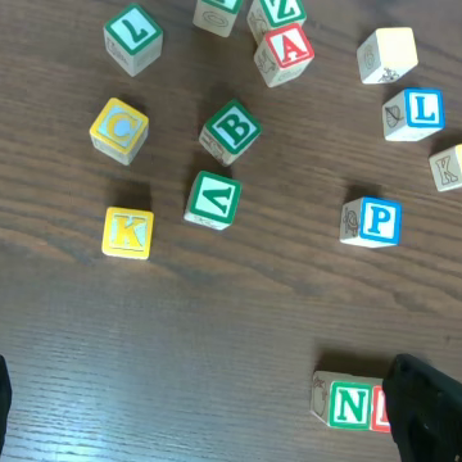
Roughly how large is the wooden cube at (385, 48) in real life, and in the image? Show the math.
True size: about 4.0 cm
Opposite edges: (382, 28), (391, 81)
Size in the image = sqrt((391 - 382)^2 + (81 - 28)^2) = 54 px
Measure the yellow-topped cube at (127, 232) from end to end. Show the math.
True size: about 3.1 cm
Opposite edges: (124, 257), (131, 209)
Size in the image = sqrt((131 - 124)^2 + (257 - 209)^2) = 49 px
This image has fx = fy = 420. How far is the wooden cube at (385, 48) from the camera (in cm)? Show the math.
Depth = focal length * true size / size in the image = 420 * 4.0 / 54 = 31.1 cm
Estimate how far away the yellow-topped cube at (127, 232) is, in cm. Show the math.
Depth = focal length * true size / size in the image = 420 * 3.1 / 49 = 26.6 cm
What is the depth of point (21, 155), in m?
0.294
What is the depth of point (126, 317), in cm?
29.1
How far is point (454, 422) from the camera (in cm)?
7.1
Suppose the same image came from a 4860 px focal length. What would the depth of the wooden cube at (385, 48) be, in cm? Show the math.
Depth = focal length * true size / size in the image = 4860 * 4.0 / 54 = 360.0 cm
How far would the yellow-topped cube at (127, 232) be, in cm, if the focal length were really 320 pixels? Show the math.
Depth = focal length * true size / size in the image = 320 * 3.1 / 49 = 20.2 cm
